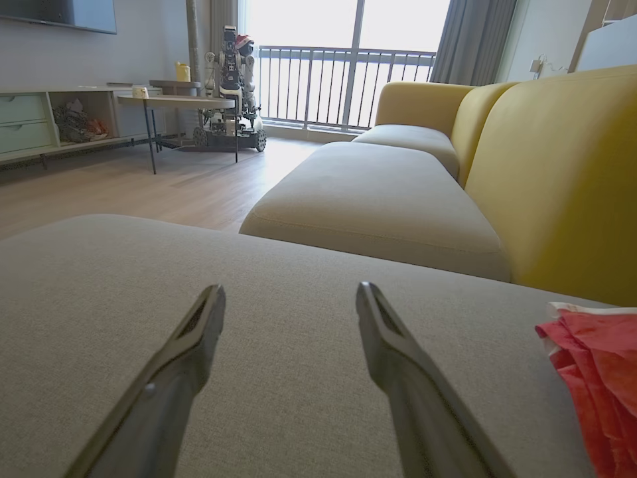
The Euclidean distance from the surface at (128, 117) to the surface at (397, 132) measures 202.4 centimetres.
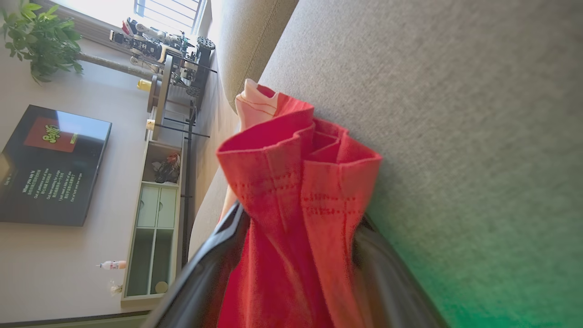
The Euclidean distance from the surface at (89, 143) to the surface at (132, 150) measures 39.1 centimetres.
